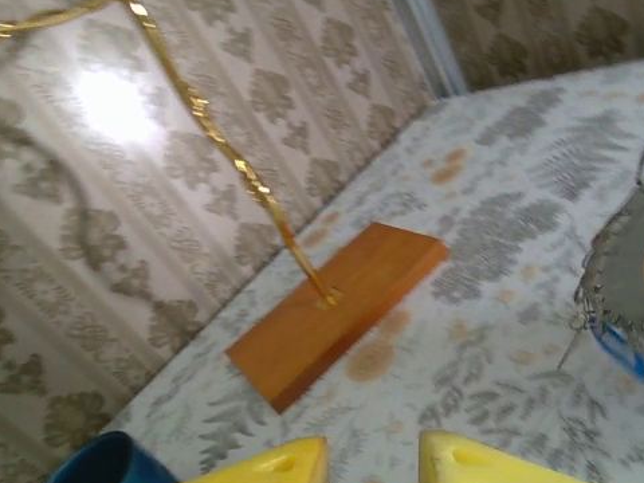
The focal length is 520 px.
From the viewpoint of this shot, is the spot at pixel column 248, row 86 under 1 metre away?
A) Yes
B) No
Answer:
A) Yes
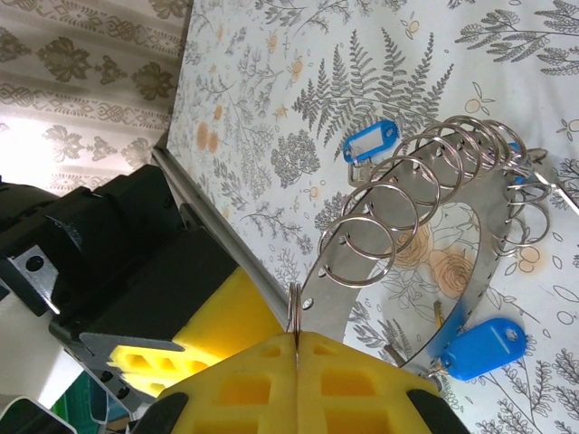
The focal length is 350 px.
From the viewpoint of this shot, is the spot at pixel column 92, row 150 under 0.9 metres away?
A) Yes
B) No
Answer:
A) Yes
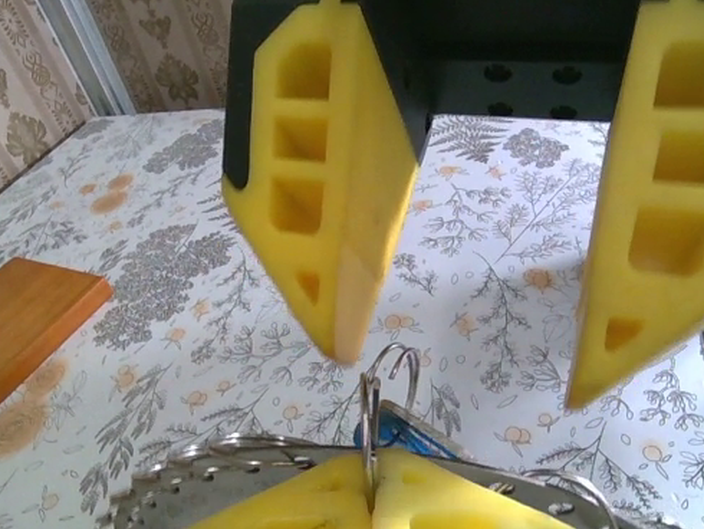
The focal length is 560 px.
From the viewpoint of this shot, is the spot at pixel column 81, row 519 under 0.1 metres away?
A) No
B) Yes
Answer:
A) No
